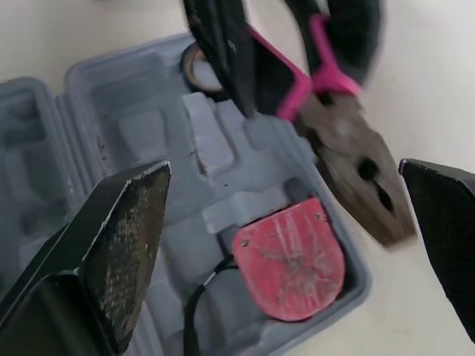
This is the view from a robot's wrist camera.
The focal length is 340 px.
* **the tape measure at (290, 258) - width (millimeters):** 58
* **depth at the tape measure at (290, 258) (millimeters):** 185
